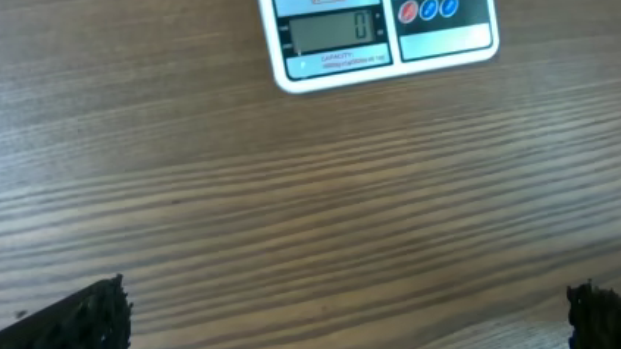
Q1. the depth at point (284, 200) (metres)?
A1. The camera is 0.298 metres from point (284, 200).

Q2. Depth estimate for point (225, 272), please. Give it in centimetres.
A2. About 29.4 centimetres.

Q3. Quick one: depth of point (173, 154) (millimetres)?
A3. Maybe 288 millimetres.

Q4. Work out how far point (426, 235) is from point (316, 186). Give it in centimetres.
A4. approx 8.1 centimetres

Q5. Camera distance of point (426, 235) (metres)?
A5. 0.313 metres or so.

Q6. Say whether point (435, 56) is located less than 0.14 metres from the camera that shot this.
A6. No

